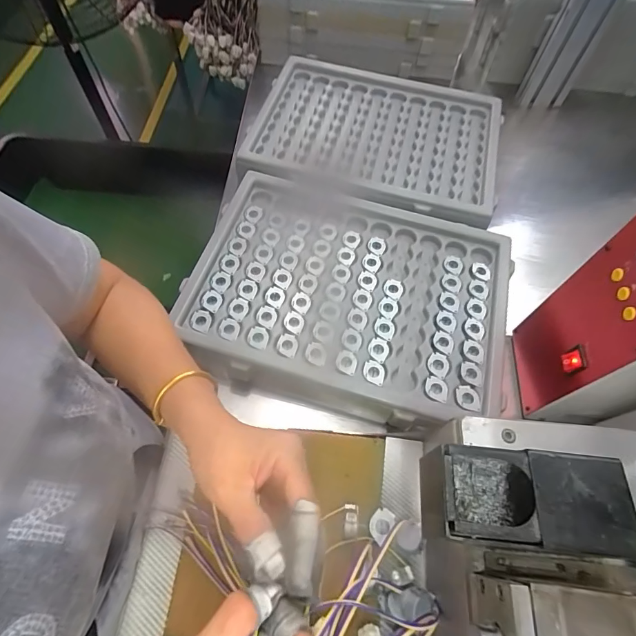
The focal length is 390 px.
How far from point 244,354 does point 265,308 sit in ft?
0.225

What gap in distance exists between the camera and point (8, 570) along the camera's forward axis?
0.192 m

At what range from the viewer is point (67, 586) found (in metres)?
0.212

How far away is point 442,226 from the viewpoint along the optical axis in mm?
554

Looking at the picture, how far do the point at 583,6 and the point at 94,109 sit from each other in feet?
4.048

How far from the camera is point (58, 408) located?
23.0 cm

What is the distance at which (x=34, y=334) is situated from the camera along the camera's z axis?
0.224 metres

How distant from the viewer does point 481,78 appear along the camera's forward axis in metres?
0.891

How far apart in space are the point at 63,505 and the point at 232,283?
316mm

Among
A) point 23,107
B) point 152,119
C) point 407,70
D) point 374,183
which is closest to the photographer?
point 374,183

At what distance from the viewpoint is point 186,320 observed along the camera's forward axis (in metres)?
0.466

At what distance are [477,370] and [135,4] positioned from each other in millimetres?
1814

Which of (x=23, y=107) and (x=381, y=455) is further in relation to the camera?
(x=23, y=107)

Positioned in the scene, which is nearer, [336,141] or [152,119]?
[336,141]

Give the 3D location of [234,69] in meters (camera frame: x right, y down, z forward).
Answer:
(-0.306, -0.907, 1.415)

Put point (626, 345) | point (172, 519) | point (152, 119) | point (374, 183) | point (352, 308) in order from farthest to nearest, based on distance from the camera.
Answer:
point (152, 119), point (374, 183), point (352, 308), point (172, 519), point (626, 345)

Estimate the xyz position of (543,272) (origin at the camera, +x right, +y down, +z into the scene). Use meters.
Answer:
(0.357, -0.073, 0.616)

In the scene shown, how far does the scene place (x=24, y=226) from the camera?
259 millimetres

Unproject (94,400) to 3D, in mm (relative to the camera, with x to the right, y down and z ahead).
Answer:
(-144, 53, 249)

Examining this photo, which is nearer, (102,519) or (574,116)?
(102,519)

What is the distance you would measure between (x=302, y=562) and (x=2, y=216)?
27.6 cm

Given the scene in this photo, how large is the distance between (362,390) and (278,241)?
9.20 inches

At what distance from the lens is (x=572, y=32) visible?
70.6 cm
